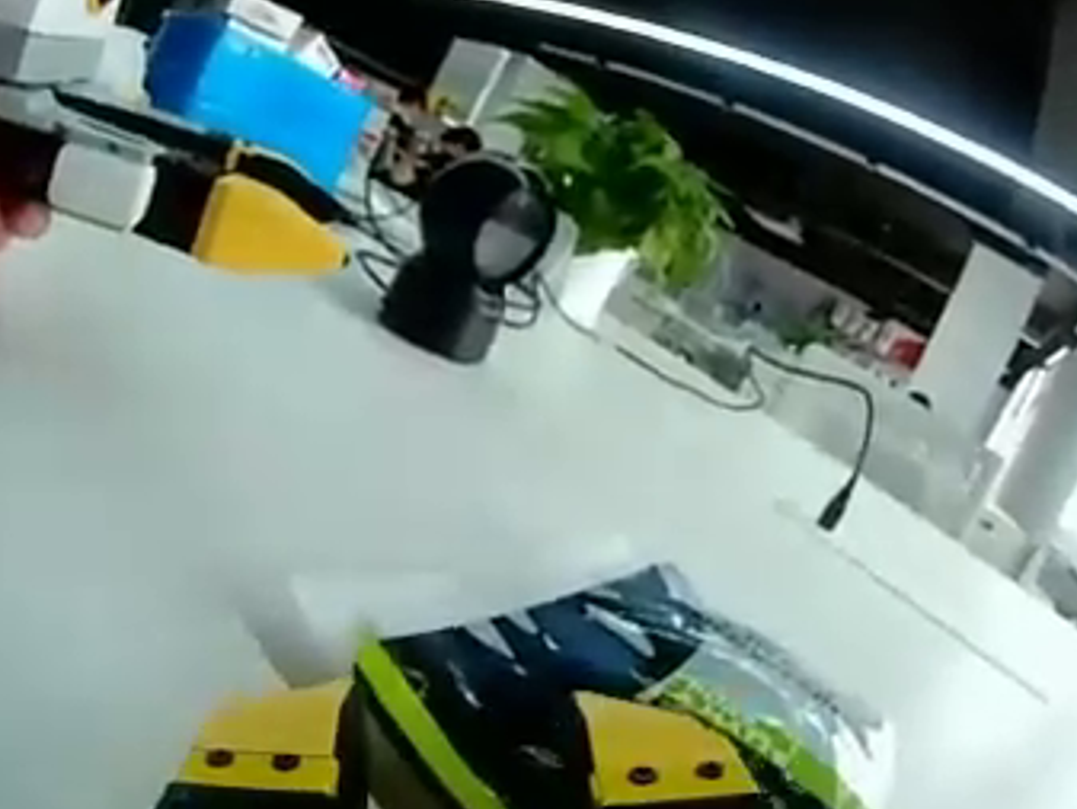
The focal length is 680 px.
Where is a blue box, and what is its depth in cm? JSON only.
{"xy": [231, 81], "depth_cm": 58.6}
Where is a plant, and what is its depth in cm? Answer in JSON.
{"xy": [621, 177], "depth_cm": 86.7}
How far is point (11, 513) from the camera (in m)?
0.131
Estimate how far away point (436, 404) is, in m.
0.360
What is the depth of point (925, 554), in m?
0.625
